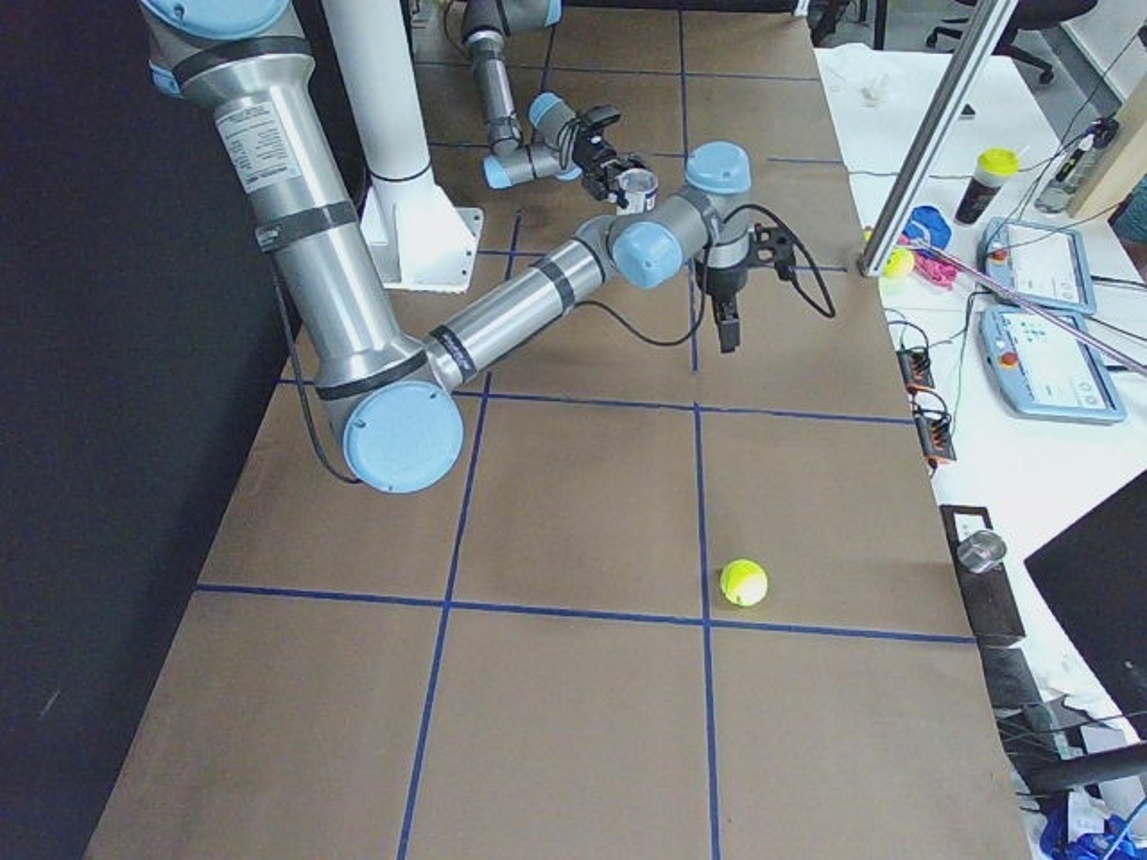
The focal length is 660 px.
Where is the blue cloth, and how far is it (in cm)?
(923, 223), 167.3 cm
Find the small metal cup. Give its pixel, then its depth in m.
(981, 550), 1.081 m
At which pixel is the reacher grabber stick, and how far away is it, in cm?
(1140, 366), 137.9 cm
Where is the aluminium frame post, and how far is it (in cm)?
(983, 34), 102.5 cm
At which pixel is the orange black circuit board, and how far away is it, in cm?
(938, 443), 127.6 cm
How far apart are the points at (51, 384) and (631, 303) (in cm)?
98.6
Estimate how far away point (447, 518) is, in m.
1.10
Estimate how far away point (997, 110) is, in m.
2.01
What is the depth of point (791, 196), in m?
1.61
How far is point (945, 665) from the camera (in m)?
0.97
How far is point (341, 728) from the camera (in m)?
0.92
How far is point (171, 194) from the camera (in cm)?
101.5
